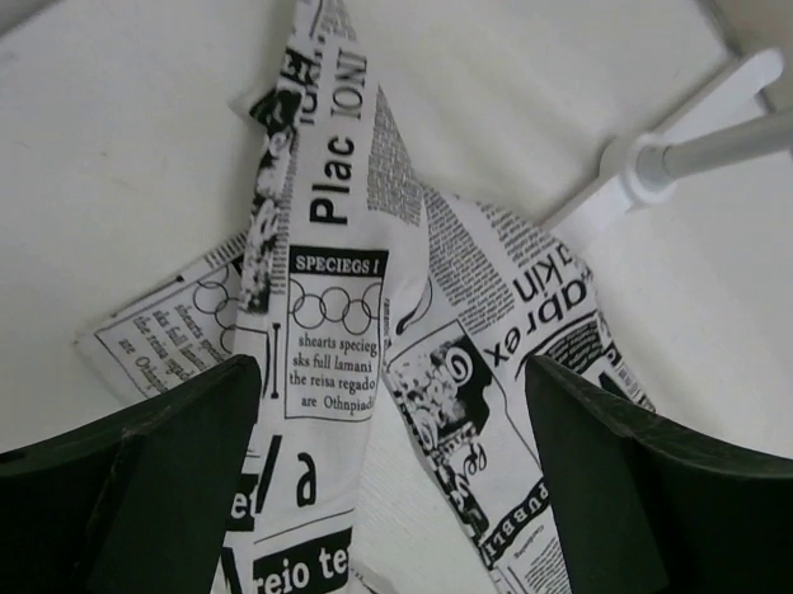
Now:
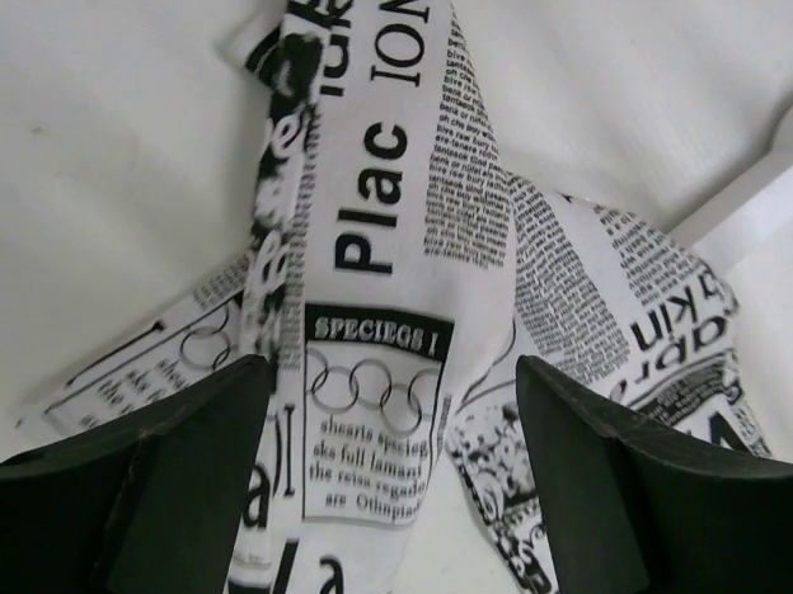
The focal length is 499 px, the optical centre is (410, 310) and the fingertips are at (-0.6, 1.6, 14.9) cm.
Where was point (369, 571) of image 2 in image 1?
[336, 469]
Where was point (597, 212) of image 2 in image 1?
[478, 205]
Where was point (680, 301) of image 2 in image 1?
[546, 265]
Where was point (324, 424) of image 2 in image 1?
[301, 340]
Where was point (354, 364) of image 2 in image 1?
[322, 291]
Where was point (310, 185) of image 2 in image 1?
[293, 172]
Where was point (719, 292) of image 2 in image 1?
[574, 261]
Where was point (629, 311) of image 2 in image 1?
[510, 271]
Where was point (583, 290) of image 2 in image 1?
[475, 256]
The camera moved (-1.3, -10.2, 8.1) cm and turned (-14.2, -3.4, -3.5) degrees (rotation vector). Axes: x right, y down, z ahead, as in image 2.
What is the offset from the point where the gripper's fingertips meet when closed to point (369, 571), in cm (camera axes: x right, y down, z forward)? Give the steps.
Match in image 1: (336, 469)
Lens distortion: small
With the camera's turn undone = (336, 469) rotated by (14.2, 3.4, 3.5) degrees = (363, 336)
Parallax in y = 336 - 571 = -235 px
Pixels from centre = 336 - 310 = 26 px
Depth = (focal length * move down - pixels from centre * move ahead) / parallax = (499 * (-10.2) - 26 * 8.1) / (-235) = (-5089.8 - 210.6) / (-235) = -5300.4 / (-235) = 22.6 cm
Right of the camera ~ -1.9 cm
Down from the camera ~ 12.0 cm
Offset = (right, down, depth) - fingertips = (-1.9, 12.0, 22.6) - (-0.6, 1.6, 14.9) = (-1.3, 10.4, 7.7) cm
Between the fingers? no
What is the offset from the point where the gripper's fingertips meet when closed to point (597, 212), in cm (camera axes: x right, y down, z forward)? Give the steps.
Match in image 1: (478, 205)
Lens distortion: small
With the camera's turn undone = (478, 205) rotated by (14.2, 3.4, 3.5) degrees = (527, 70)
Parallax in y = 70 - 212 = -142 px
Pixels from centre = 70 - 310 = -240 px
Depth = (focal length * move down - pixels from centre * move ahead) / parallax = (499 * (-10.2) - (-240) * 8.1) / (-142) = (-5089.8 - (-1944)) / (-142) = -3145.8 / (-142) = 22.2 cm
Right of the camera = (x - centre x) * depth / focal length = (597 - 410) * 22.2 / 499 = 8.3 cm
Down from the camera = (y - centre y) * depth / focal length = (212 - 310) * 22.2 / 499 = -4.4 cm
Offset = (right, down, depth) - fingertips = (8.3, -4.4, 22.2) - (-0.6, 1.6, 14.9) = (8.9, -6.0, 7.3) cm
Between the fingers? no
